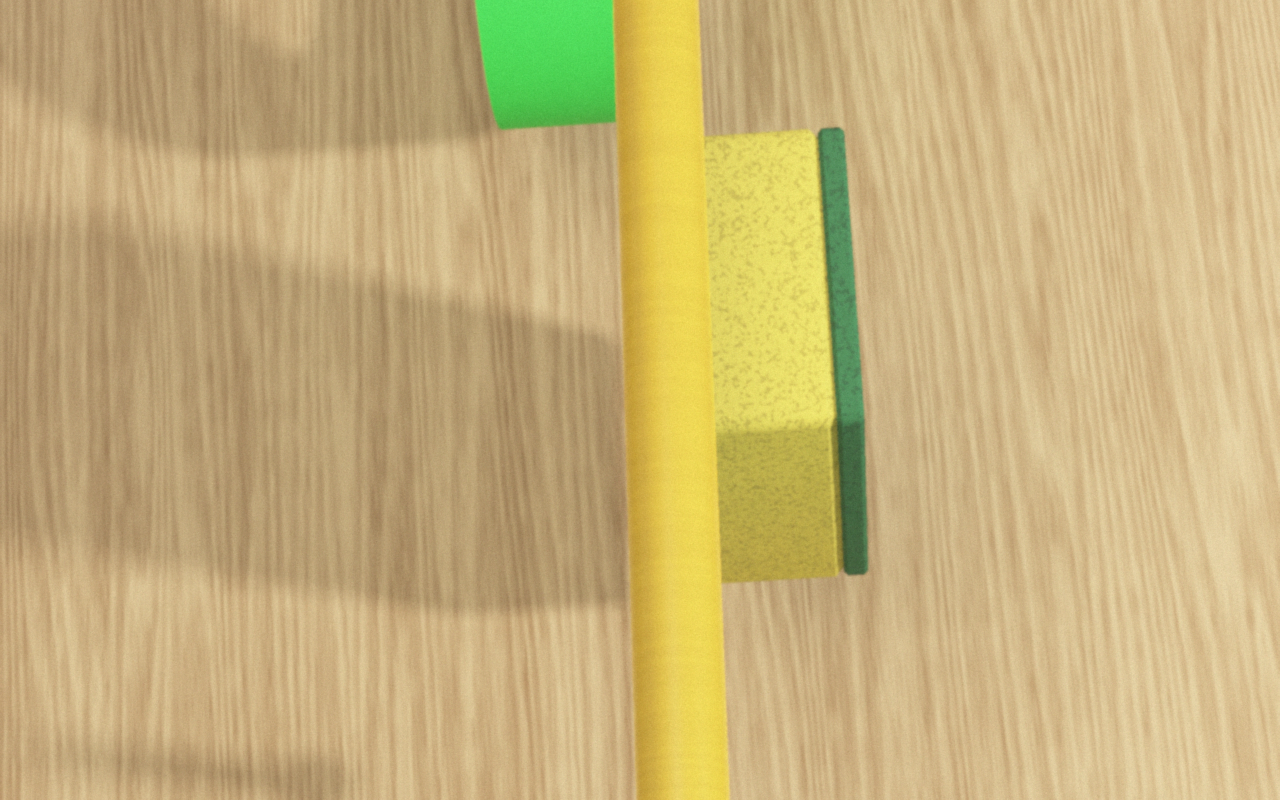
the depth at the spot at 1105,296? about 0.943 m
distance from camera to the sponge at 785,357? about 0.765 m
camera to the spot at 782,554 longer than camera to the spot at 464,0? no
How far is the sponge at 785,357 located from the spot at 1105,296? about 0.202 m
